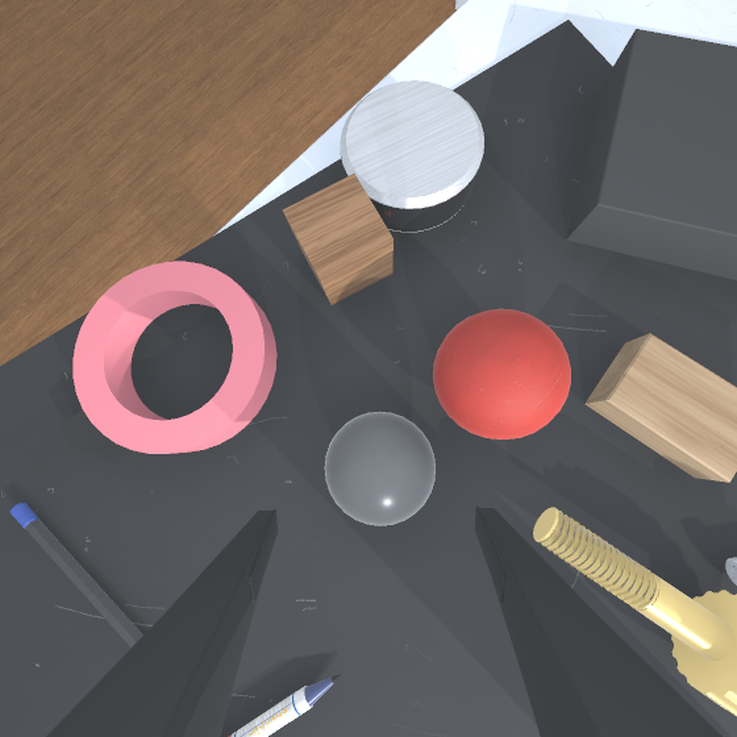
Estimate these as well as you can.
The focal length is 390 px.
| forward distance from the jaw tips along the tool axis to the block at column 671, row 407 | 7 centimetres. |
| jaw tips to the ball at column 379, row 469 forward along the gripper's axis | 3 centimetres. |
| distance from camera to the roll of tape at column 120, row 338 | 24 centimetres. |
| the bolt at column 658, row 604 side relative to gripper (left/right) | Right. |
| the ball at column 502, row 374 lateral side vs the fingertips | Right. |
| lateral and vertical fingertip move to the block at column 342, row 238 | 2 centimetres left, 10 centimetres up. |
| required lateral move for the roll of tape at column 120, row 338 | Left. |
